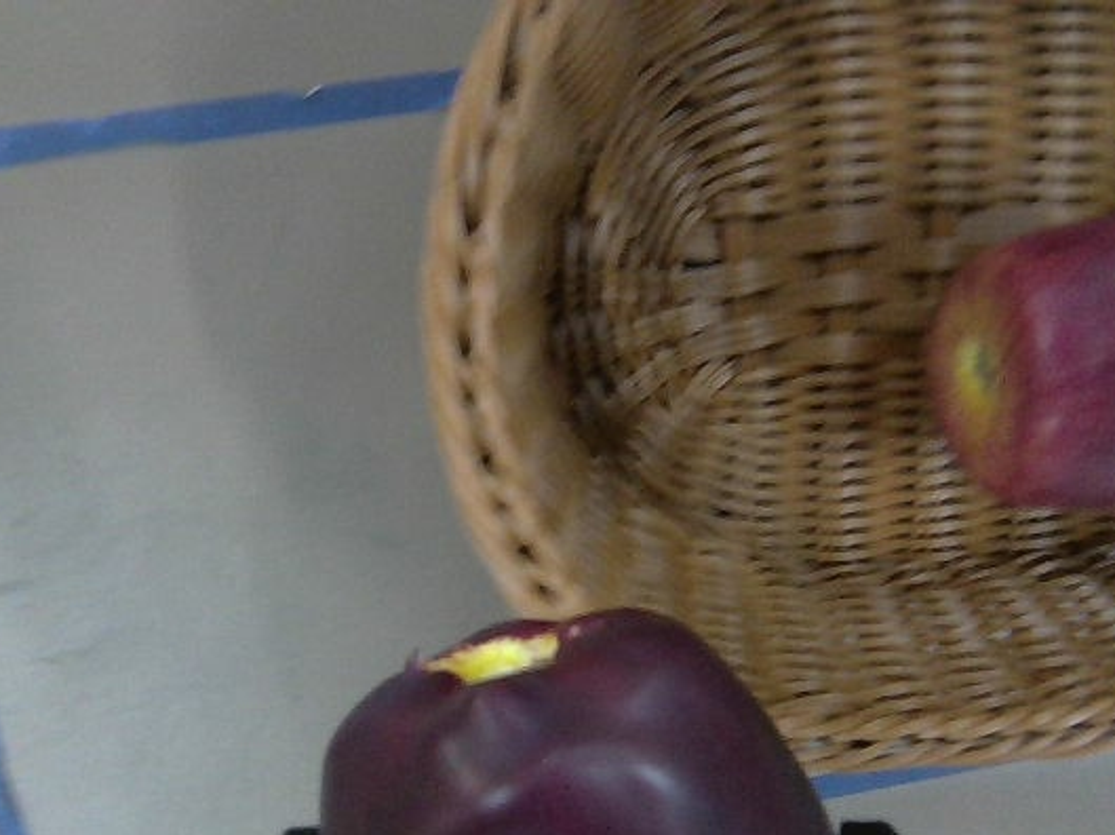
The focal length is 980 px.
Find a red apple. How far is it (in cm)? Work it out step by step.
Position in the image: (574, 823)
Opposite edges: (321, 810), (820, 810)
Apparent size = 820 - 321 = 499 px
Actual size ≈ 7.6 cm
Distance = focal length · actual size / apparent size = 980 · 7.6 / 499 = 14.9 cm
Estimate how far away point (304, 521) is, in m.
0.295
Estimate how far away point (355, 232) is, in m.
0.276
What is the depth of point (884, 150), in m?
0.284
